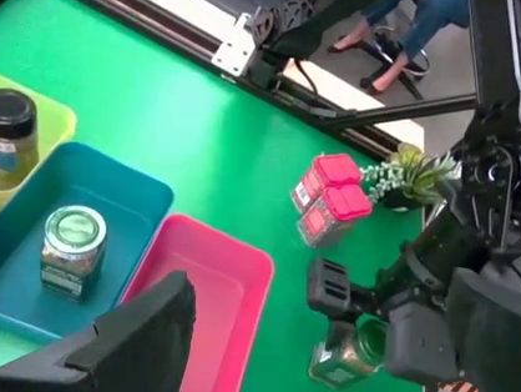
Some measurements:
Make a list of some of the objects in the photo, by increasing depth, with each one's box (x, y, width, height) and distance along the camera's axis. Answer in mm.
1. red-lidded spice jar: [298, 185, 75, 62], 508 mm
2. red-lidded spice jar: [292, 154, 69, 58], 545 mm

